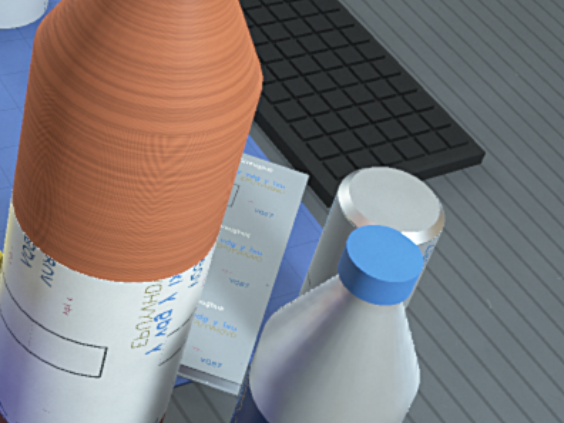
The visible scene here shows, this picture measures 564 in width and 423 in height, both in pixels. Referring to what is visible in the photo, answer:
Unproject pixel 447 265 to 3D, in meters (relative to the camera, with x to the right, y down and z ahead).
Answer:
(0.101, 0.033, 0.812)

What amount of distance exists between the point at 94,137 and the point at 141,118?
2.0cm

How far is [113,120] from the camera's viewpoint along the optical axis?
1.527ft

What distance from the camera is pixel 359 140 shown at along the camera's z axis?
0.857 metres

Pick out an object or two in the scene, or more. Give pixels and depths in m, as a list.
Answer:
- keyboard [328, 73]: 0.900 m

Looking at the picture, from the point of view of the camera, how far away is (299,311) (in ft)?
1.715

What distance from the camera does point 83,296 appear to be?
525mm

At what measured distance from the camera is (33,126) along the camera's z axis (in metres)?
0.494

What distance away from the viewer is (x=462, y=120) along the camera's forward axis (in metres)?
0.926

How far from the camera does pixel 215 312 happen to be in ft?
2.360

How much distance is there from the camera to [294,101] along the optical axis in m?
0.866

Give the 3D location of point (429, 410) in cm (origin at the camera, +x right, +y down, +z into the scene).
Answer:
(8.0, 10.9, 72.3)
